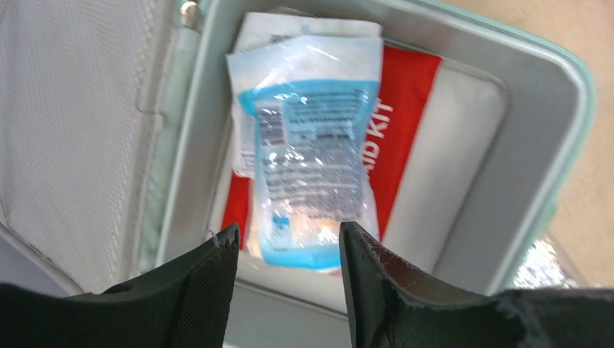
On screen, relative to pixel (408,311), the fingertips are higher.
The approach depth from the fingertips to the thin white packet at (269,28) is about 12.1cm.
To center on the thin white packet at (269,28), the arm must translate left.
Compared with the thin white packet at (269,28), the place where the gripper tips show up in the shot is lower.
